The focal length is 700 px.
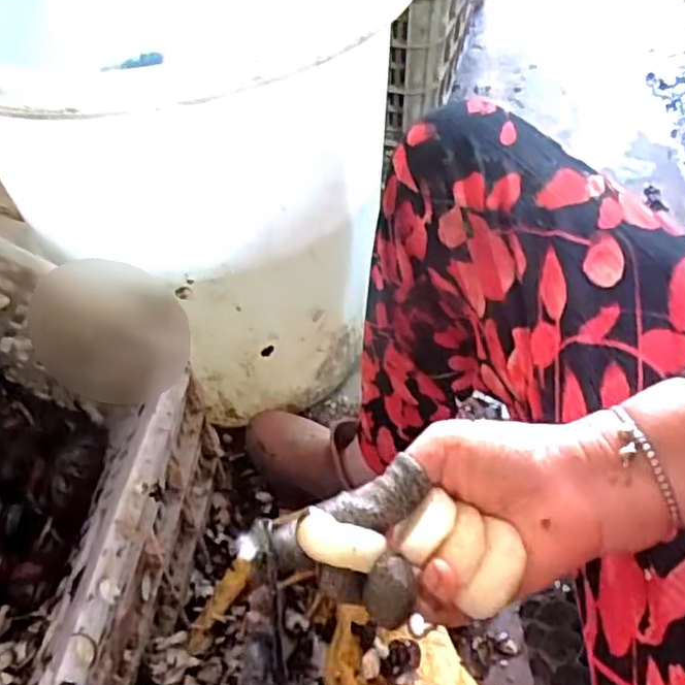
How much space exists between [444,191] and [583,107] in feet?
3.40

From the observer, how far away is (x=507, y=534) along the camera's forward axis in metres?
0.32

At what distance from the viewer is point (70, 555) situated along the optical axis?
0.51m

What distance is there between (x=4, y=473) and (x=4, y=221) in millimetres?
329

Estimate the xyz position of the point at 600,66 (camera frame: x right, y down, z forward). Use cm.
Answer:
(53.8, -57.5, 144.8)

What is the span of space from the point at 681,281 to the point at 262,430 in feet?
1.72

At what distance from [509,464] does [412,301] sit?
0.23 m

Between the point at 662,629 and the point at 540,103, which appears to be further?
the point at 540,103

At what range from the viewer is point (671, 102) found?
1371 mm

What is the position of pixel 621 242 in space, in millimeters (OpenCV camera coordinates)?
(164, -59, 417)

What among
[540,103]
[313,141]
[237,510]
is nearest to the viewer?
[313,141]

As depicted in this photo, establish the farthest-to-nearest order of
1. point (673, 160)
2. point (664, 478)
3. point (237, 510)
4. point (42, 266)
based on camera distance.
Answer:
point (673, 160) → point (237, 510) → point (42, 266) → point (664, 478)

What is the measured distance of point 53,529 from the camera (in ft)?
1.69

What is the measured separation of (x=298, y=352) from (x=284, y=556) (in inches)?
17.80

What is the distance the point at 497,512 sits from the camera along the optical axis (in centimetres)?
32.4

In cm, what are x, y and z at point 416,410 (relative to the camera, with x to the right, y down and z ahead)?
(6.4, 5.8, 61.6)

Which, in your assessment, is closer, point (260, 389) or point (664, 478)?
point (664, 478)

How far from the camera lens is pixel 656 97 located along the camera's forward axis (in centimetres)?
138.2

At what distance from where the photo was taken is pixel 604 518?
0.32 m

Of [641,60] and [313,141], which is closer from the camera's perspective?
[313,141]

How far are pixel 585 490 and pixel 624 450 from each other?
0.02 meters

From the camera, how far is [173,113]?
0.48 m

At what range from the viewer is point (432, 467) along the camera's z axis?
12.68 inches
